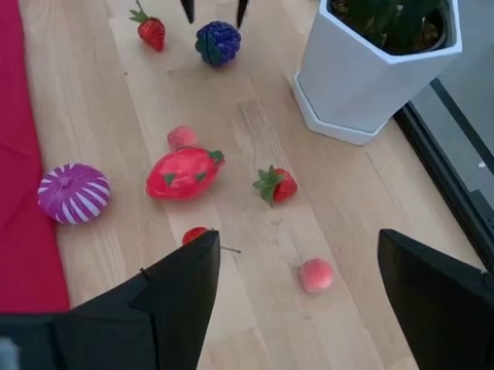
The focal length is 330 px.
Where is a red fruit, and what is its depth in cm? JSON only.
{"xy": [185, 171], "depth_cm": 29.8}
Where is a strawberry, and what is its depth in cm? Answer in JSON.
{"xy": [277, 185], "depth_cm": 32.8}
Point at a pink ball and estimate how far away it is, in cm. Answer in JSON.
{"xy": [316, 268], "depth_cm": 30.6}
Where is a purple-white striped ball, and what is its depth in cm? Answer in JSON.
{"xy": [73, 190], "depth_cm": 27.6}
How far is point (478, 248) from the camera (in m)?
0.362
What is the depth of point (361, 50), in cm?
27.5
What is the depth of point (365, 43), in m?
0.270
